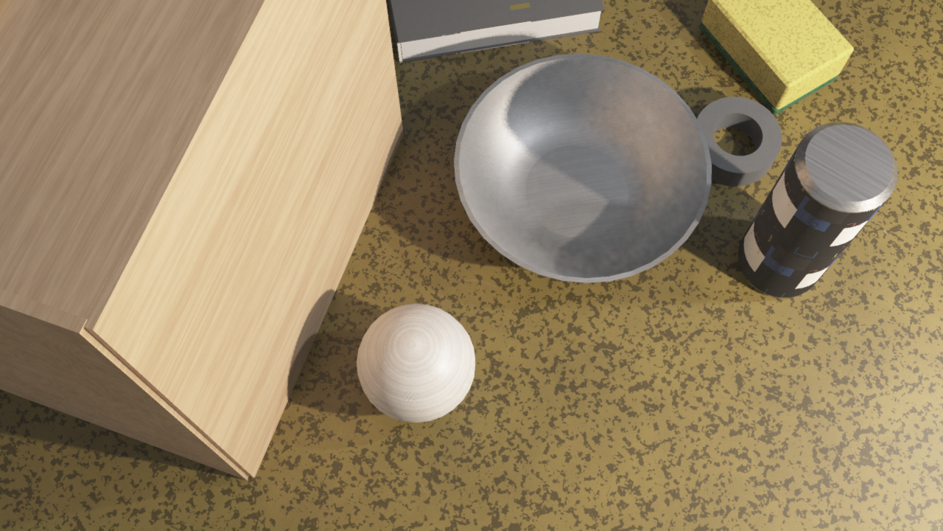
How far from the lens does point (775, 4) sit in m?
0.68

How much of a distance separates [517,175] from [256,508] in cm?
26.5

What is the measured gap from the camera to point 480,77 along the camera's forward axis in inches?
27.69

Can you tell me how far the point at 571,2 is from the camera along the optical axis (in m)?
0.70

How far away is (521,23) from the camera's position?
2.268ft

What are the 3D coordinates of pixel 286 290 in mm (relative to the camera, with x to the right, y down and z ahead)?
(-99, 13, 544)

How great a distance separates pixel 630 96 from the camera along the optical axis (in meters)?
0.67

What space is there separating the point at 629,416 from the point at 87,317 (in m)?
0.36

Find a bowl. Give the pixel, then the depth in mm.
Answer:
(583, 168), 672 mm

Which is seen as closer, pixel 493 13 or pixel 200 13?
pixel 200 13

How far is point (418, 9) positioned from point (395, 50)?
1.34 inches

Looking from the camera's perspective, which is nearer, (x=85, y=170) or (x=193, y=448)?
(x=85, y=170)

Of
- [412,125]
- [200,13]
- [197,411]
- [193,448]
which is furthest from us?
[412,125]

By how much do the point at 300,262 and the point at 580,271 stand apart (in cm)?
17.5

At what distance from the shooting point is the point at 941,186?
670mm

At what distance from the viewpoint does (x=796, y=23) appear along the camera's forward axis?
0.68 meters

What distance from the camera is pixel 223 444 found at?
0.52 metres

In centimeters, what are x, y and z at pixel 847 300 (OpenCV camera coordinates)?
(23.7, 2.2, 64.1)
